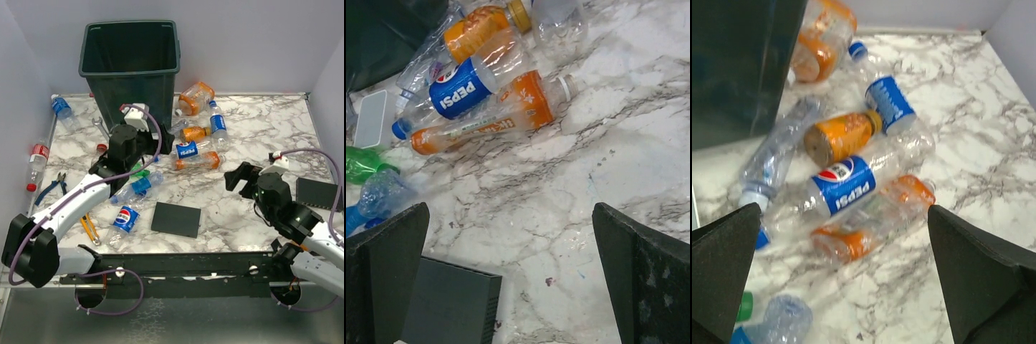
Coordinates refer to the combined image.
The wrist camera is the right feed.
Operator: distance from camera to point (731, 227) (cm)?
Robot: 11.4 cm
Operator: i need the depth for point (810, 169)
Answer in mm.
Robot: 403 mm
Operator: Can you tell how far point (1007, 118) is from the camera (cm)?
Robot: 62.7 cm
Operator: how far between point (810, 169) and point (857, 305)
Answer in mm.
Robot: 191 mm
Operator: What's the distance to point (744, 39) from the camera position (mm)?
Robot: 221 mm
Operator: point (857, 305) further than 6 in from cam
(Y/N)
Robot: Y
